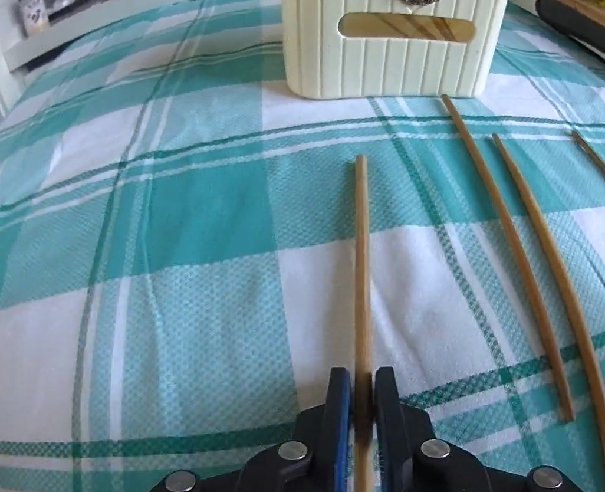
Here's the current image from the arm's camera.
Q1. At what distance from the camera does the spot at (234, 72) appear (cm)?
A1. 29.3

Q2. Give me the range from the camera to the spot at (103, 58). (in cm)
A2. 39.7

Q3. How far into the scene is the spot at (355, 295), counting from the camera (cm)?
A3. 14.2

